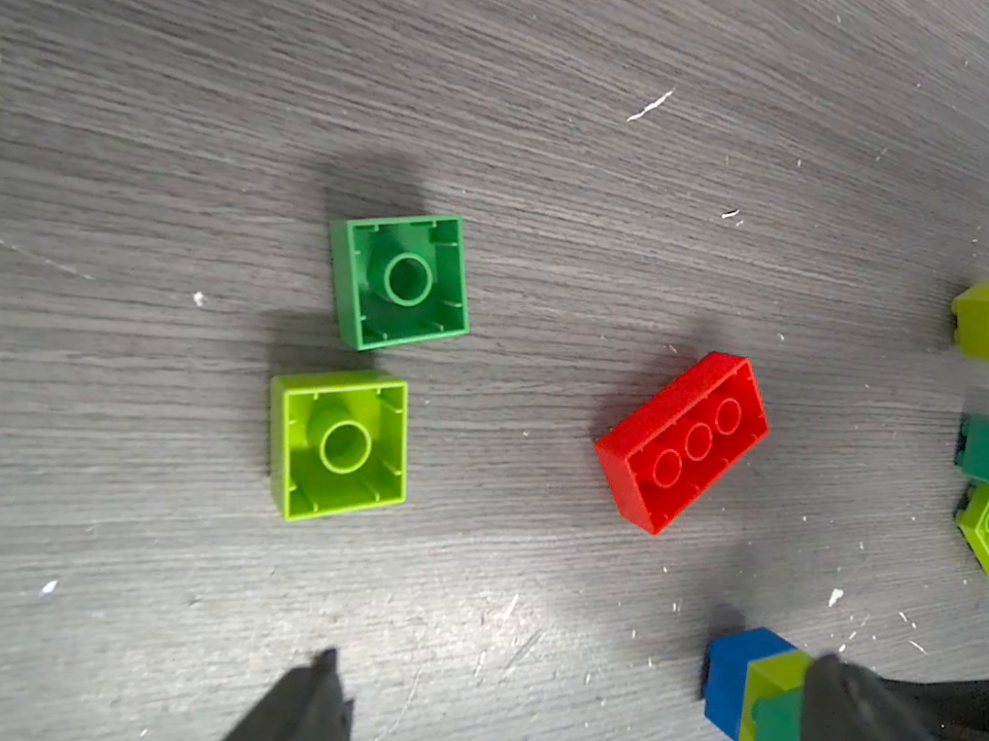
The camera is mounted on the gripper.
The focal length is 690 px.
The blue brick located at x=744, y=646 is located 8.6 inches from the end effector's fingertips.
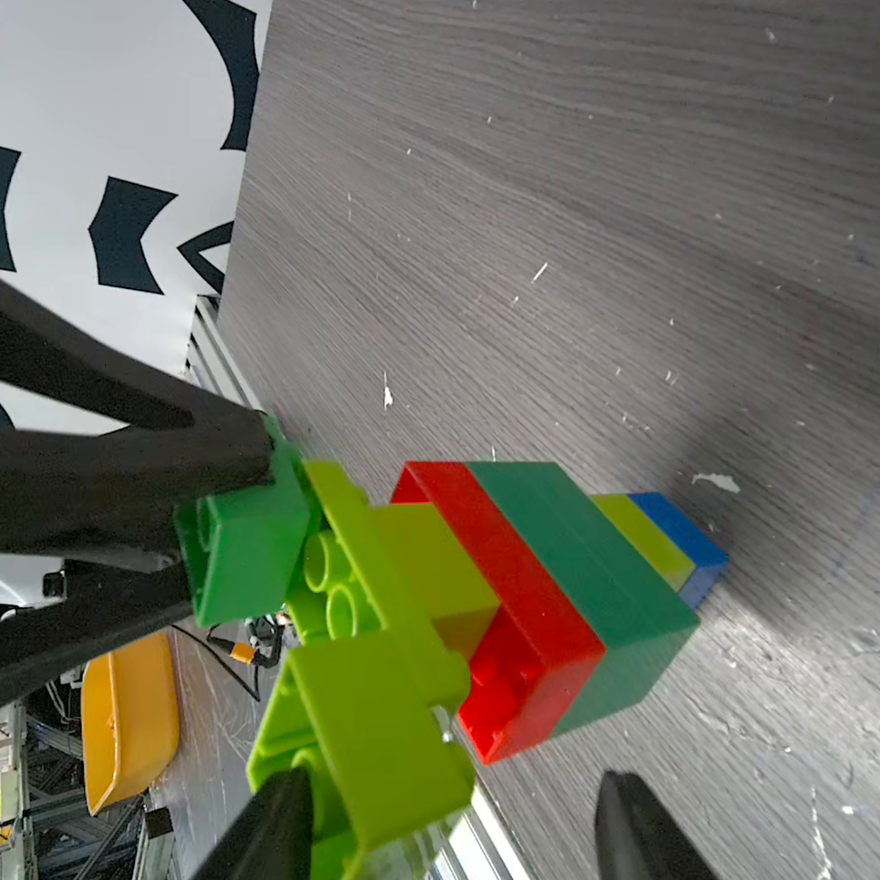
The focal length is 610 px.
The green toy brick located at x=241, y=533 is located 2.5 inches from the end effector's fingertips.
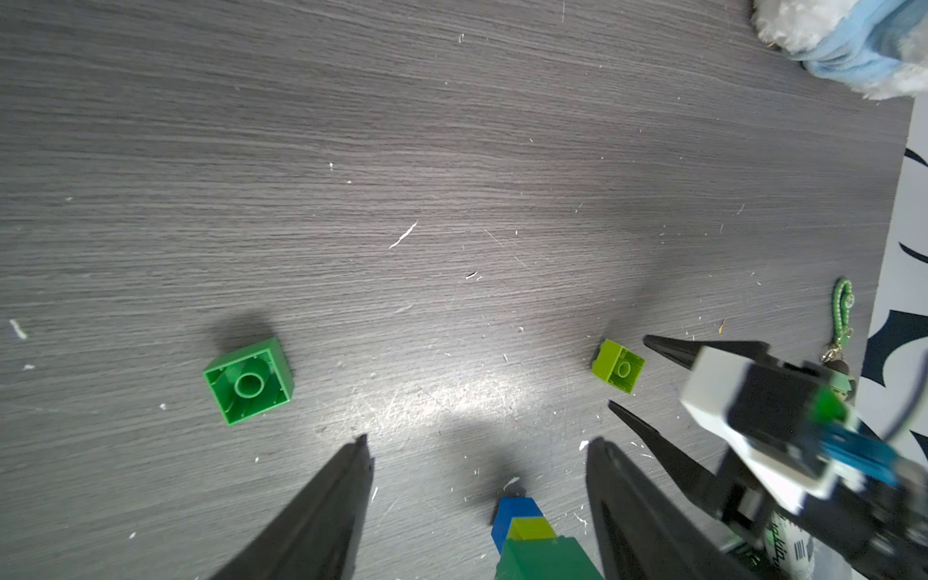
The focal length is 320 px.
The green block located at x=249, y=379 is located 5.9 inches from the end effector's fingertips.
